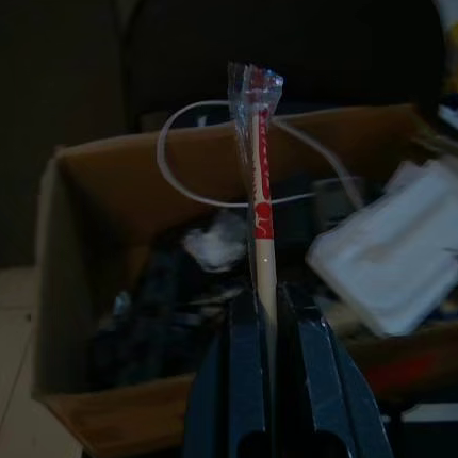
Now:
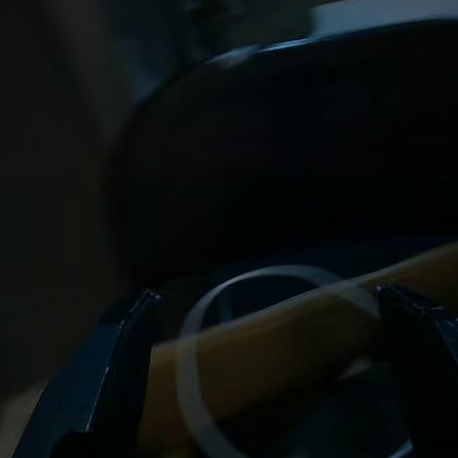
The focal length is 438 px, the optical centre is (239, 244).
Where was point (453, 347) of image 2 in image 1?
on the gripper
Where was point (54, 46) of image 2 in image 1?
out of view
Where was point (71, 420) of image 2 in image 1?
on the gripper
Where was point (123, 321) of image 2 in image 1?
on the gripper
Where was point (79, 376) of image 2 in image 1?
on the gripper
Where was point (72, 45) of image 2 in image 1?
out of view
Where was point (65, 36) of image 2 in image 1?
out of view
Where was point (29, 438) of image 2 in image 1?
on the gripper
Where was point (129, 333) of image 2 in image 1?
on the gripper
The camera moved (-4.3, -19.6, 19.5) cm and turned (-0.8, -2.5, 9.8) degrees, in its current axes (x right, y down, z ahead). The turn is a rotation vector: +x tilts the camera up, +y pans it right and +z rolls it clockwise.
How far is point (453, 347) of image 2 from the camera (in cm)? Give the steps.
Match in image 1: it moves with the camera, so can't triangulate
Estimated depth ≈ 7.8 cm
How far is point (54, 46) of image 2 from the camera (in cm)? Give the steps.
Match in image 1: out of view, so can't triangulate
Estimated depth ≈ 41.6 cm
